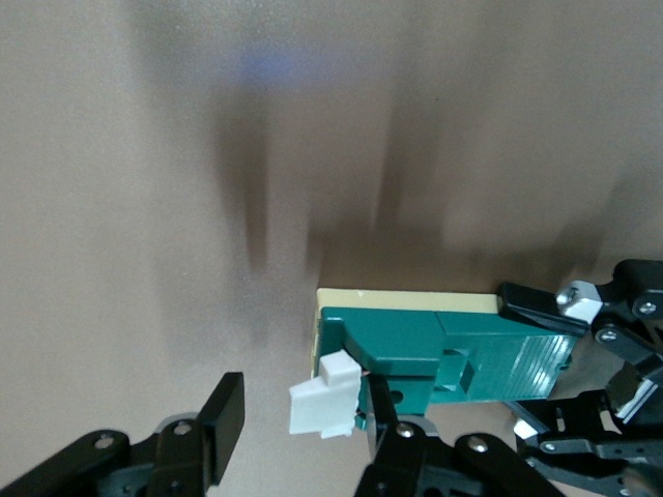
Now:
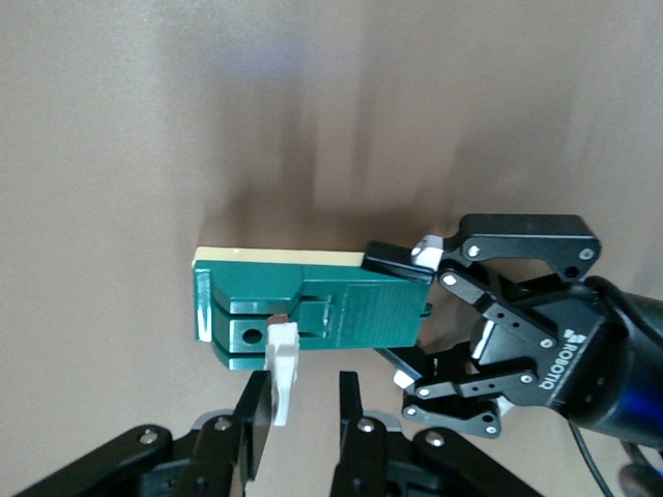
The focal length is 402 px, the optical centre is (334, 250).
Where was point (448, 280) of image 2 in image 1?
[606, 336]
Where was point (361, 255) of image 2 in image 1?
[493, 298]
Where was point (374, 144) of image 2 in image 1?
[525, 179]
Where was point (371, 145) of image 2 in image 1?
[521, 180]
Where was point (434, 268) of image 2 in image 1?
[588, 321]
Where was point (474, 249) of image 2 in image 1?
[649, 306]
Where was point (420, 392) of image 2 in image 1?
[545, 447]
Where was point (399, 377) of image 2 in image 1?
[520, 427]
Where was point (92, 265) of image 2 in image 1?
[205, 306]
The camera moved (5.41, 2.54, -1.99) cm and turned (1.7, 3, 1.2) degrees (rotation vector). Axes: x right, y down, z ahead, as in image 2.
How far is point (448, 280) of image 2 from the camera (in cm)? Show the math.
Match in image 1: (606, 336)
Lens distortion: small
With the camera's turn undone = (606, 336) rotated by (-1.7, -3, -1.2) degrees = (580, 340)
Disparity in x = 580 - 448 = 132 px
Pixels from centre = 580 - 334 = 246 px
Depth = (focal length * move right - pixels from centre * move ahead) / disparity = (402 * 5.41 - 246 * (-1.99)) / 132 = (2174.82 - (-489.54)) / 132 = 2664.36 / 132 = 20.2 cm
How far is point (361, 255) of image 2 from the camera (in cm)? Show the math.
Match in image 1: (493, 298)
Lens distortion: small
With the camera's turn undone = (493, 298) rotated by (-1.7, -3, -1.2) degrees = (471, 306)
Disparity in x = 471 - 361 = 110 px
Pixels from centre = 471 - 334 = 137 px
Depth = (focal length * move right - pixels from centre * move ahead) / disparity = (402 * 5.41 - 137 * (-1.99)) / 110 = (2174.82 - (-272.63)) / 110 = 2447.45 / 110 = 22.2 cm
